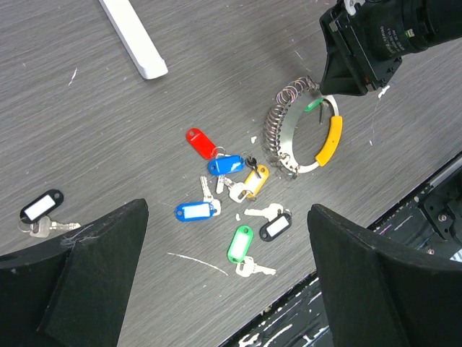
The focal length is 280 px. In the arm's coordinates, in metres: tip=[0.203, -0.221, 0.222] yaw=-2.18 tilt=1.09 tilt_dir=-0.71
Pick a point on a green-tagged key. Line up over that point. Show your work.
Green-tagged key: at (240, 246)
Going straight down, the gripper lands at: (194, 220)
Gap right in the image ≈ 0.057 m
Gap up in the image ≈ -0.031 m
Image right, in the arm's axes = (cos(yaw), sin(yaw)) = (cos(-2.18), sin(-2.18)) = (-0.572, -0.820)
Image up, in the arm's axes = (-sin(yaw), cos(yaw)) = (0.820, -0.572)
Move = gap right × image right + gap up × image up = 0.057 × (-0.572, -0.820) + (-0.031) × (0.820, -0.572) = (-0.058, -0.029) m
New position = tip + move = (0.203, -0.221) + (-0.058, -0.029) = (0.145, -0.250) m
Length of the move = √((-0.058)² + (-0.029)²) = 0.065 m
Already lined up (within 0.02 m)? 0.065 ≥ 0.02, so no
